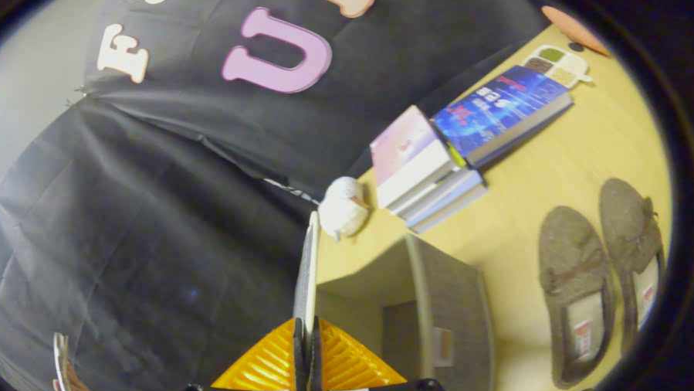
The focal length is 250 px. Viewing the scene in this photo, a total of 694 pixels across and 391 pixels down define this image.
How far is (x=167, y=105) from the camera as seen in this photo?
743 mm

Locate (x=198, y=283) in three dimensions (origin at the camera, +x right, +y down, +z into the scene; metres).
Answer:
(-0.416, 0.281, 0.587)

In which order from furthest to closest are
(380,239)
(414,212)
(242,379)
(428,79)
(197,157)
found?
1. (197,157)
2. (428,79)
3. (380,239)
4. (414,212)
5. (242,379)

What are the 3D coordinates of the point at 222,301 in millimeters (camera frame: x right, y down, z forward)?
(-347, 342, 596)

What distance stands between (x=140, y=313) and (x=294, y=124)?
0.835m

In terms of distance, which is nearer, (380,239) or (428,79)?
(380,239)

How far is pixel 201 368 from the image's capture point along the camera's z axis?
441mm

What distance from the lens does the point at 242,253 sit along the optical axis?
710 mm

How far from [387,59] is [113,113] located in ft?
3.593

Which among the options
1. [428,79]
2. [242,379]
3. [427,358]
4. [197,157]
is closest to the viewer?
[242,379]

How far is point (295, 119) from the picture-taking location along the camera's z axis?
32.07 inches

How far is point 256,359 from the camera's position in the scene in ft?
0.262

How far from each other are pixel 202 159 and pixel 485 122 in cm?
86.8

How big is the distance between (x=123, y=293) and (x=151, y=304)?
0.319 feet

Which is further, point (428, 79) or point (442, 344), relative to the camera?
point (428, 79)

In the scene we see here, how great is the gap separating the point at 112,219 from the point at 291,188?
715 mm

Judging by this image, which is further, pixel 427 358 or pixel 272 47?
pixel 272 47

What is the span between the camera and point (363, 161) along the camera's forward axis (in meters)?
0.898

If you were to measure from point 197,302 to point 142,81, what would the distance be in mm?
958

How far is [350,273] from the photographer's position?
0.302 meters

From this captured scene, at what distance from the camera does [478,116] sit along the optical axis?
40.8cm

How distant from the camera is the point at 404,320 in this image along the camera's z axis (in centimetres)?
36.9

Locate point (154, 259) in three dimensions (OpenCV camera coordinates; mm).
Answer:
(-547, 196, 552)
